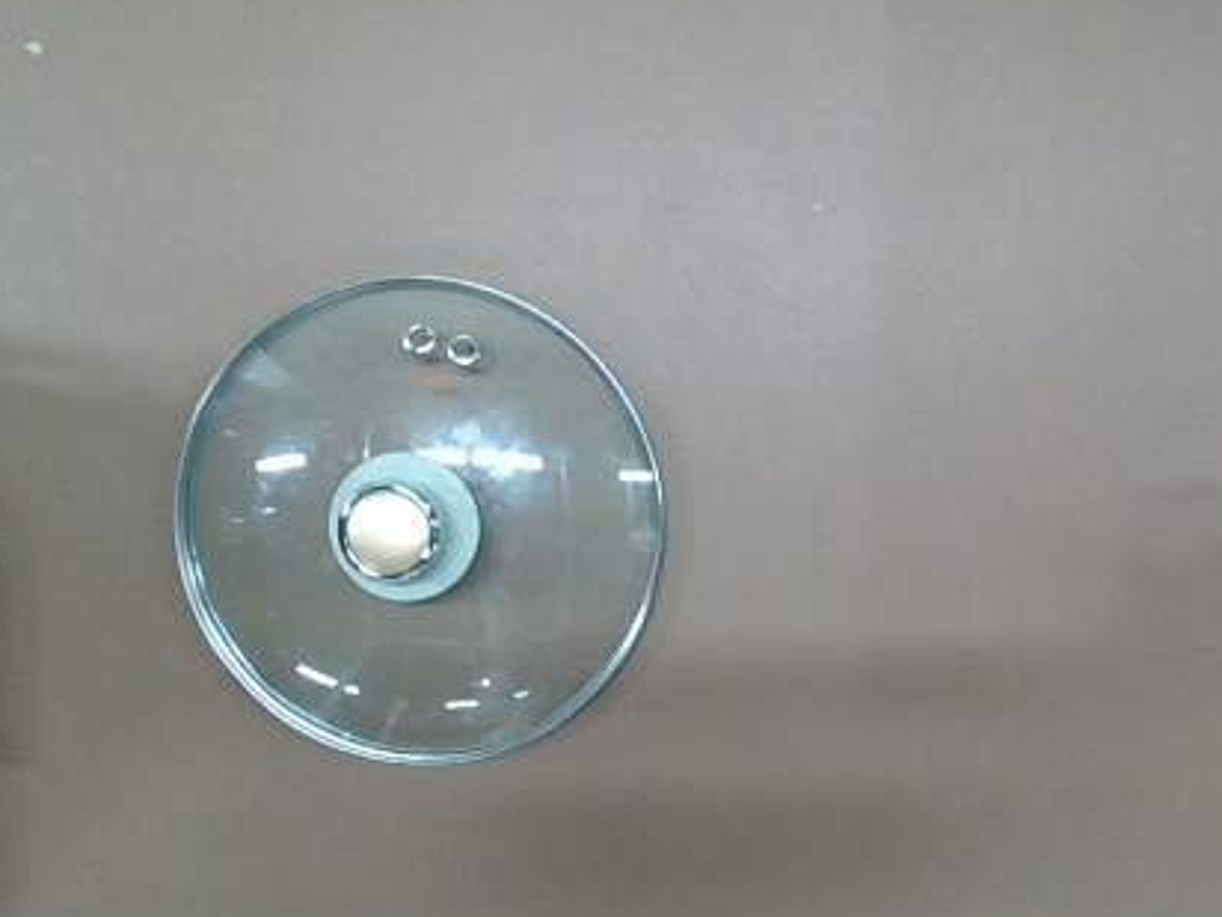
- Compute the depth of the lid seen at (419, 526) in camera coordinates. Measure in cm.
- roughly 50.5 cm
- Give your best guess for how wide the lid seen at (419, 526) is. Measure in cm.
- roughly 23.7 cm
